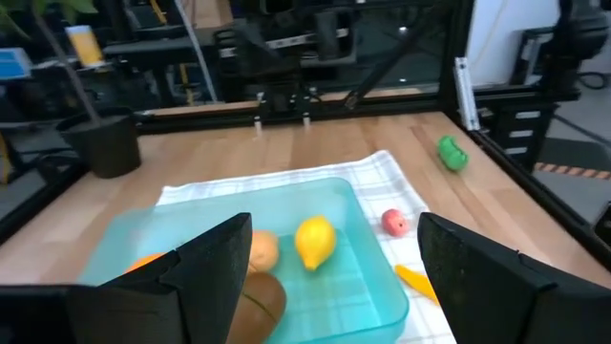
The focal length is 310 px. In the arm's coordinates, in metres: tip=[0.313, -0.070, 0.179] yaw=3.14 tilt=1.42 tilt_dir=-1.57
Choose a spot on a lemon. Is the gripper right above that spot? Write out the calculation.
Lemon: pixel (315, 237)
Where the gripper would land: below the picture
Offset right in the picture ≈ -0.012 m
Offset up in the picture ≈ 0.164 m
Picture right, in the arm's axes = (cos(yaw), sin(yaw)) = (cos(3.14), sin(3.14)) = (-1.000, 0.002)
Picture up, in the arm's axes = (-sin(yaw), cos(yaw)) = (-0.002, -1.000)
Move = offset right * picture right + offset up * picture up = -0.012 * (-1.000, 0.002) + 0.164 * (-0.002, -1.000) = (0.012, -0.164) m
New position = tip + move = (0.313, -0.070) + (0.012, -0.164) = (0.325, -0.234) m
Distance to move = sqrt(0.012^2 + (-0.164)^2) = 0.164 m
Lined up (within 0.02 m)? 0.164 >= 0.02, so no
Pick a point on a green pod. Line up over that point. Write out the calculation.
Green pod: pixel (452, 156)
Where the gripper would land: below the picture
Offset right in the picture ≈ 0.200 m
Offset up in the picture ≈ 0.337 m
Picture right, in the arm's axes = (cos(yaw), sin(yaw)) = (cos(3.14), sin(3.14)) = (-1.000, 0.002)
Picture up, in the arm's axes = (-sin(yaw), cos(yaw)) = (-0.002, -1.000)
Move = offset right * picture right + offset up * picture up = 0.200 * (-1.000, 0.002) + 0.337 * (-0.002, -1.000) = (-0.201, -0.337) m
New position = tip + move = (0.313, -0.070) + (-0.201, -0.337) = (0.112, -0.407) m
Distance to move = sqrt((-0.201)^2 + (-0.337)^2) = 0.392 m
Lined up before the move (within 0.02 m)? 0.392 >= 0.02, so no
